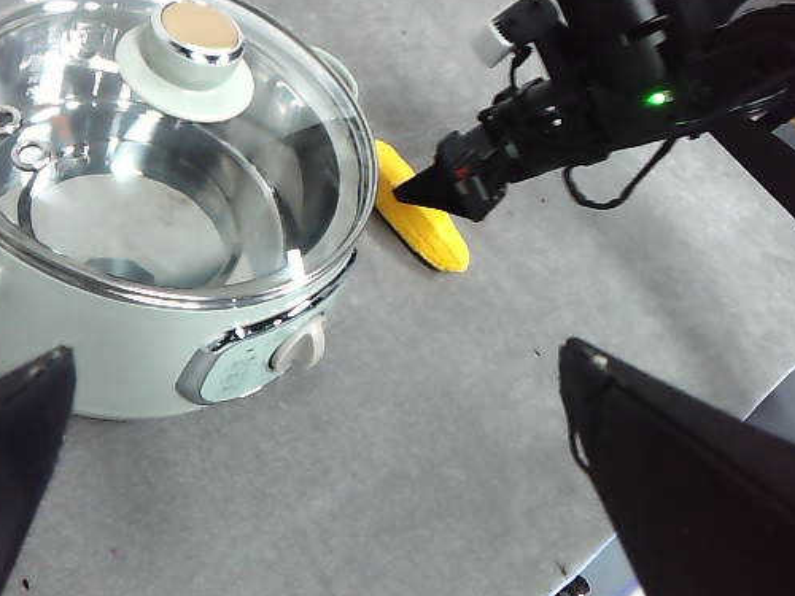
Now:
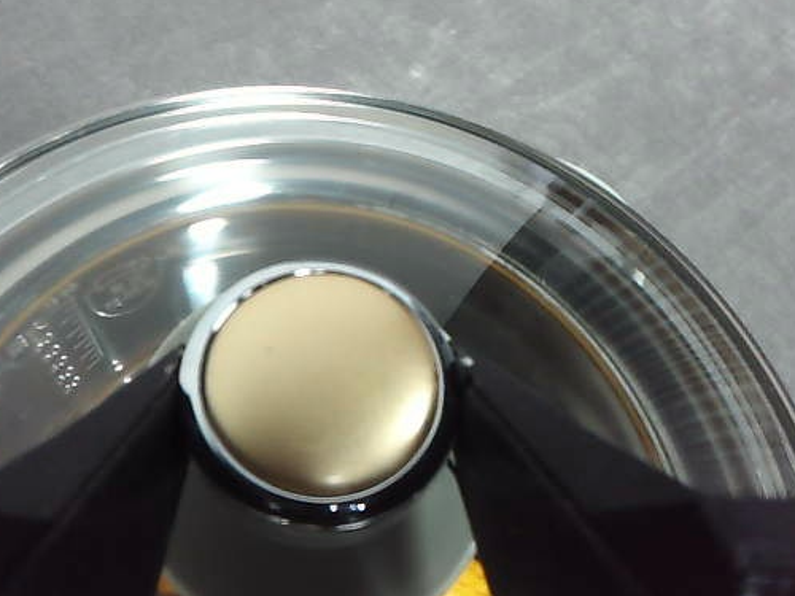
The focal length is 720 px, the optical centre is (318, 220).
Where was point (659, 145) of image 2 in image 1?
[394, 123]
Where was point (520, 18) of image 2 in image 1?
[334, 34]
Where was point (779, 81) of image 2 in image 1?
[470, 115]
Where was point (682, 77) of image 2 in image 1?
[418, 96]
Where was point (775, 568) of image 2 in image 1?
on the gripper
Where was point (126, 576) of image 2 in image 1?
on the gripper
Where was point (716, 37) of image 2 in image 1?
[443, 83]
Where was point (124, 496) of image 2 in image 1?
on the gripper
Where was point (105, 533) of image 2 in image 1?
on the gripper
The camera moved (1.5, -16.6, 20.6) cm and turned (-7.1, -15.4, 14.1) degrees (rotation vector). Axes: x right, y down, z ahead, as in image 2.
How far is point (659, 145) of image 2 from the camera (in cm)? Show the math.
In image 1: (394, 123)
Lens distortion: small
With the camera's turn undone = (394, 123) rotated by (7.1, 15.4, -14.1) degrees = (563, -21)
Disparity in y = -21 − 145 = -166 px
Pixels from centre = -21 − 220 = -241 px
Depth = (focal length × move down − pixels from centre × move ahead) ÷ disparity = (720 × (-16.6) − (-241) × 20.6) ÷ (-166) = (-11952 − (-4964.6)) ÷ (-166) = -6987.4 ÷ (-166) = 42.1 cm
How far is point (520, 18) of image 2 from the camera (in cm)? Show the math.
In image 1: (334, 34)
Lens distortion: small
With the camera's turn undone = (334, 34) rotated by (7.1, 15.4, -14.1) degrees = (474, -96)
Disparity in y = -96 − 18 = -114 px
Pixels from centre = -96 − 220 = -316 px
Depth = (focal length × move down − pixels from centre × move ahead) ÷ disparity = (720 × (-16.6) − (-316) × 20.6) ÷ (-114) = (-11952 − (-6509.6)) ÷ (-114) = -5442.4 ÷ (-114) = 47.7 cm
